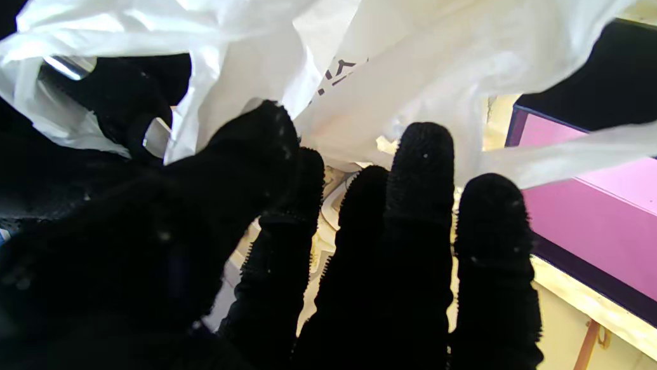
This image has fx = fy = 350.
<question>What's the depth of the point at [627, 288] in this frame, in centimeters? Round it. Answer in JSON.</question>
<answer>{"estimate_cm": 23}</answer>
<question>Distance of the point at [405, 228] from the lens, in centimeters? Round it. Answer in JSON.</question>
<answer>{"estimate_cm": 10}</answer>
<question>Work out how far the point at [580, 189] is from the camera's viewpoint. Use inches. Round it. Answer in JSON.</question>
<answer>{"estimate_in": 11}</answer>
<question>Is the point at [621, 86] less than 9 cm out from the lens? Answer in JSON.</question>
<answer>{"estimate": false}</answer>
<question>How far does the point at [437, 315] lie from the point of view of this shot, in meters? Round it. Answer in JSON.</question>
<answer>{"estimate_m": 0.10}</answer>
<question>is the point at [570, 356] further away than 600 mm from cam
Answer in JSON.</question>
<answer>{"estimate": false}</answer>
